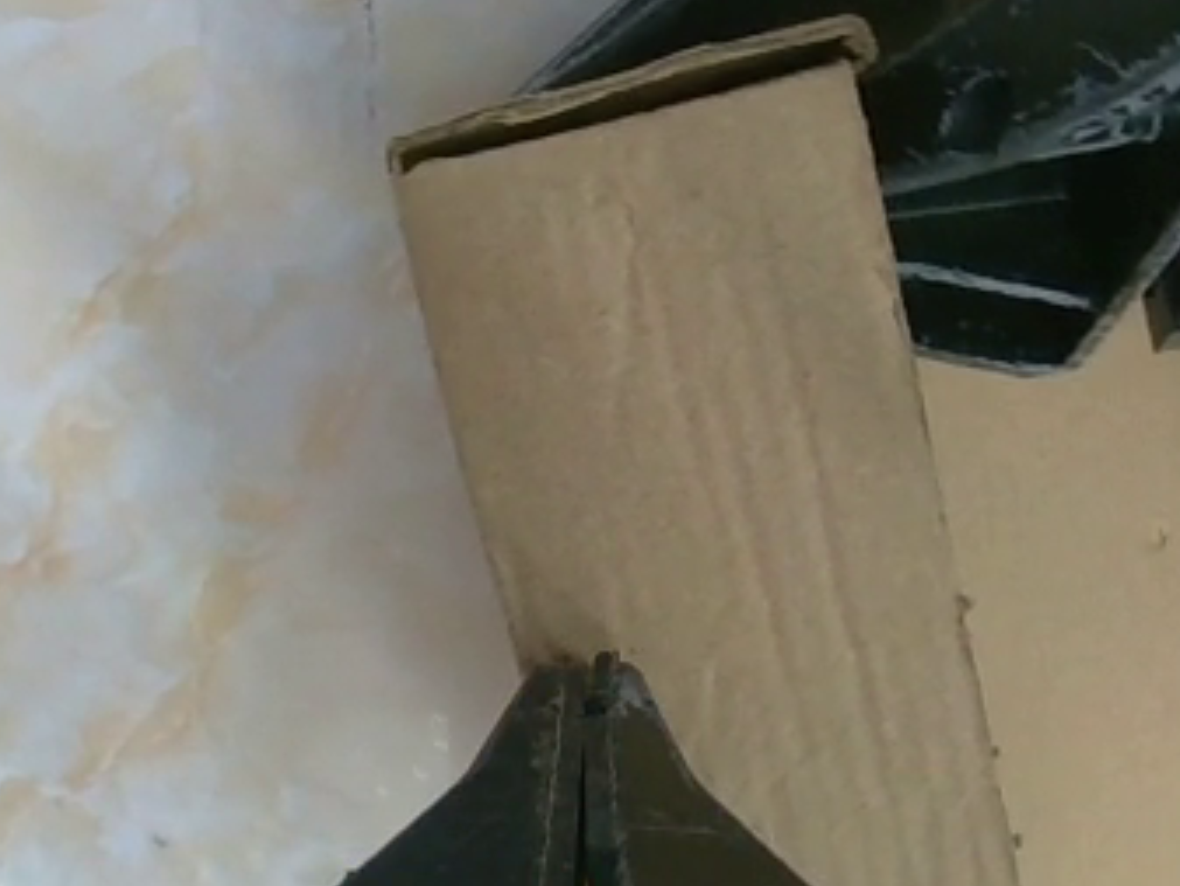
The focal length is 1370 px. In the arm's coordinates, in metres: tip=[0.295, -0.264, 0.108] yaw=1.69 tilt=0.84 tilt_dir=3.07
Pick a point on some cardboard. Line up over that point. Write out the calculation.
Cardboard: at (1101, 663)
Going straight down, the gripper lands at: (482, 608)
Error right in the picture ≈ 0.121 m
Error up in the picture ≈ -0.015 m
Picture right, in the arm's axes = (cos(yaw), sin(yaw)) = (cos(1.69), sin(1.69)) = (-0.119, 0.993)
Picture up, in the arm's axes = (-sin(yaw), cos(yaw)) = (-0.993, -0.119)
Move = error right × picture right + error up × picture up = 0.121 × (-0.119, 0.993) + (-0.015) × (-0.993, -0.119) = (0.000, 0.122) m
New position = tip + move = (0.295, -0.264) + (0.000, 0.122) = (0.295, -0.142) m
Length of the move = √(0.000² + 0.122²) = 0.122 m
Lined up before moving (within 0.02 m)? 0.122 ≥ 0.02, so no
